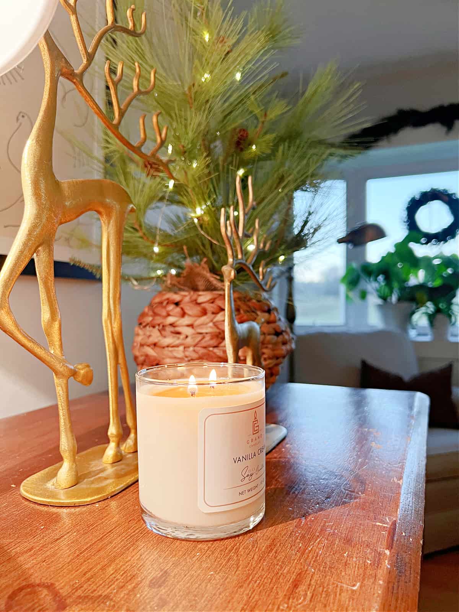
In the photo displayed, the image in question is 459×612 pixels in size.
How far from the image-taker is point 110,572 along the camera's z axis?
0.79ft

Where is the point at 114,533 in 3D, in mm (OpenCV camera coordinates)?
(-72, 143, 282)

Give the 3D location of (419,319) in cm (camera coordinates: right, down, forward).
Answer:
(62, 4, 146)

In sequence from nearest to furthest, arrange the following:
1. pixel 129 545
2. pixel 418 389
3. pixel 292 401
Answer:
1. pixel 129 545
2. pixel 292 401
3. pixel 418 389

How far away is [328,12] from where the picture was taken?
1.27 meters

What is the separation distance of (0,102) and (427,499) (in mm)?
1259

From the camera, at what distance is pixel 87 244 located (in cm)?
69

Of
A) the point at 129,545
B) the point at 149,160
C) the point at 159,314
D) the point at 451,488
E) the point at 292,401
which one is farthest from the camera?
the point at 451,488

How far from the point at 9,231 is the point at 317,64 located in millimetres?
971

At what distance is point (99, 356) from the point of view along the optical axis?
2.56 ft

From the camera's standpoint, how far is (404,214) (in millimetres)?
1462

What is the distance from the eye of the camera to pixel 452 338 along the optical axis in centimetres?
143

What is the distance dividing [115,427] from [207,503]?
0.46 ft

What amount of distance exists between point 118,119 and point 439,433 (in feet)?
4.41

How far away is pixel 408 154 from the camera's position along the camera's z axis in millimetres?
1460

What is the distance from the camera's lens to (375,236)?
148 centimetres

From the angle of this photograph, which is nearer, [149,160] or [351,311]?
[149,160]

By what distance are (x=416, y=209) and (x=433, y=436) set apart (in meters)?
0.71

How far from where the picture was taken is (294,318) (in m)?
1.57

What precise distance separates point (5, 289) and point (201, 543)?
0.20 meters

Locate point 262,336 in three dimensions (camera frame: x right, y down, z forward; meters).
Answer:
(0.04, 0.04, 0.56)

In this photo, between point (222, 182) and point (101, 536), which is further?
point (222, 182)

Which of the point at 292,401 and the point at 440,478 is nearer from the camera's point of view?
the point at 292,401
